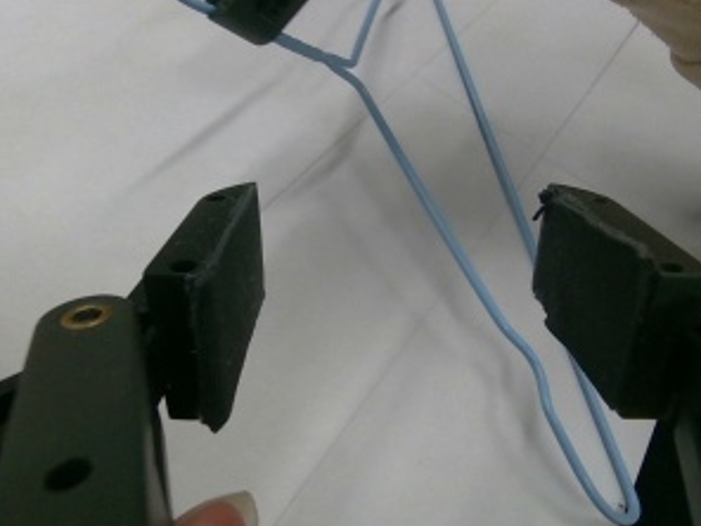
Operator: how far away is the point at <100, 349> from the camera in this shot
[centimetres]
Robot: Approx. 6.8 cm.
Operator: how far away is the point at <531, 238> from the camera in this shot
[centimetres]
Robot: Approx. 26.3 cm.
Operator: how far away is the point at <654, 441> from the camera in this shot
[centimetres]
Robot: Approx. 21.6 cm.
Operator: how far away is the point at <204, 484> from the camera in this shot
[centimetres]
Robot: Approx. 18.3 cm.
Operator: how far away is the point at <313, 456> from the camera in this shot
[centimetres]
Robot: Approx. 19.4 cm.
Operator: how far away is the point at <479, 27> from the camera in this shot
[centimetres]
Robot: Approx. 35.2 cm.
